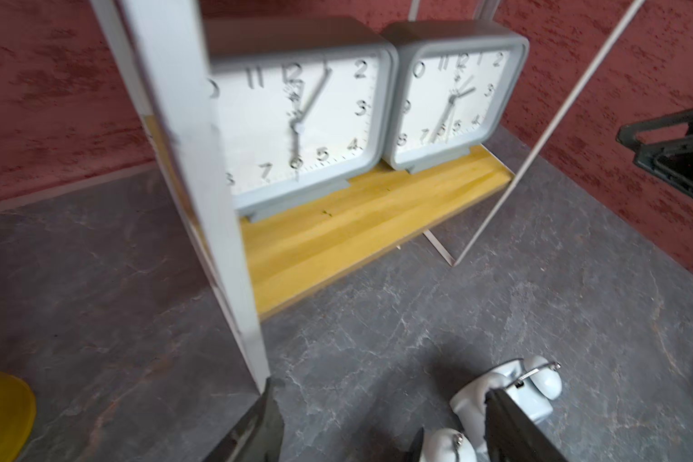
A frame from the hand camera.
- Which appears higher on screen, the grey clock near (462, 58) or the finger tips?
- The grey clock near (462, 58).
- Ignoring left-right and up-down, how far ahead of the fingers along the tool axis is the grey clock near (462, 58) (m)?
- 0.220 m.
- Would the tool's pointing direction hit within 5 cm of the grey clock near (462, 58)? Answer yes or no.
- No.
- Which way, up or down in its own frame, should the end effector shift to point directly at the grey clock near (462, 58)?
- Up.
